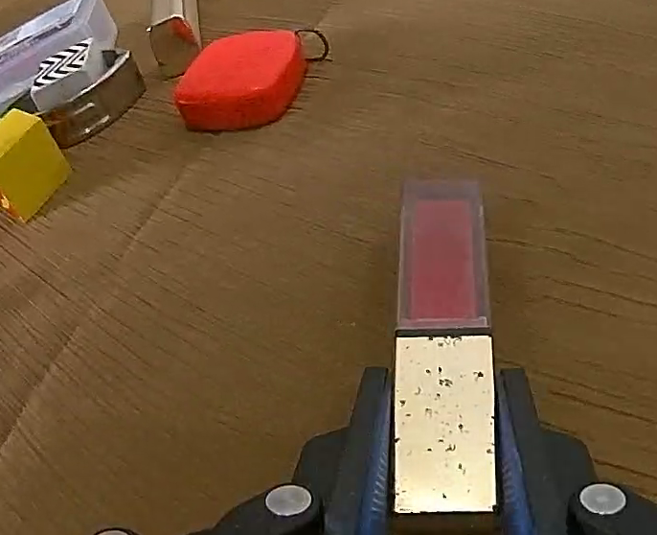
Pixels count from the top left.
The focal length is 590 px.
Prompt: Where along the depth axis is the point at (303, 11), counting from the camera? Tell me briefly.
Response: Approximately 27.5cm.

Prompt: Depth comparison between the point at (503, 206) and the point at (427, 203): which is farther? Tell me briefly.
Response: The point at (503, 206), I'd say.

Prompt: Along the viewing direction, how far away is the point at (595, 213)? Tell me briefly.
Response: About 16.4cm.

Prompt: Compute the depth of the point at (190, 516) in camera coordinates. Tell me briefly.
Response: 14.0cm.

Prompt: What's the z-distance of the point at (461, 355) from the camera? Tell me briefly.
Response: Its depth is about 11.0cm.

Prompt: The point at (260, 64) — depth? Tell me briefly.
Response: Around 22.8cm.

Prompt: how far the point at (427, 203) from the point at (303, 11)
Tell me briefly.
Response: approx 17.9cm

